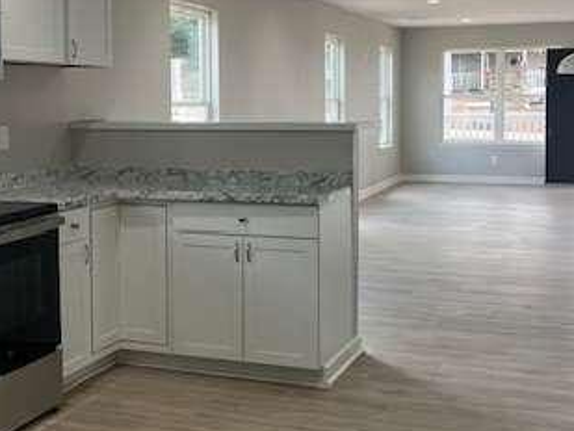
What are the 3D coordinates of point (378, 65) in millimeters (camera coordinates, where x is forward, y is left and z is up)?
(12502, -1291, 2130)

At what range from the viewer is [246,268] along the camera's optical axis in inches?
170

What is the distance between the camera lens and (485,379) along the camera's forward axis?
14.5ft

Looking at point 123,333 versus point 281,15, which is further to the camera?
point 281,15

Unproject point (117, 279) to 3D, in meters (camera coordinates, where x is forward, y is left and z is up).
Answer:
(4.53, 0.87, -0.33)

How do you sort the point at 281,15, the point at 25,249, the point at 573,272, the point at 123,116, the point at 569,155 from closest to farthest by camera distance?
the point at 25,249, the point at 123,116, the point at 573,272, the point at 281,15, the point at 569,155

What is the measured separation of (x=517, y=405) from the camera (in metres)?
4.07

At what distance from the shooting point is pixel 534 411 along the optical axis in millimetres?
4000

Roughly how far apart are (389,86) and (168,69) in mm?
7484

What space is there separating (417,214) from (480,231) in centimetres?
130

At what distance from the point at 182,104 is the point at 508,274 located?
110 inches

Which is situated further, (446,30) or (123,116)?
(446,30)

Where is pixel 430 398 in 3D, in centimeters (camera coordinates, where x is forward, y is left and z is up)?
(414, -65, -83)

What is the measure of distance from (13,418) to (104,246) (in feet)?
3.43

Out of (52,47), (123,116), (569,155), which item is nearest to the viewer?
(52,47)

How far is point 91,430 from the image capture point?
3.75 m

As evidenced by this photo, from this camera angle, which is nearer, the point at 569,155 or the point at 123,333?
the point at 123,333

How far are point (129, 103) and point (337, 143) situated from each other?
1892mm

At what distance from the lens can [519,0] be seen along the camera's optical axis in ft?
33.0

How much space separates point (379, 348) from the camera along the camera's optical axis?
4924 mm

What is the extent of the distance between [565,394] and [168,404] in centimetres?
184

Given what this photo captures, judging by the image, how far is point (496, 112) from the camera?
45.0 feet

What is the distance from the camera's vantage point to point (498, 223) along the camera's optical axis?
940 cm
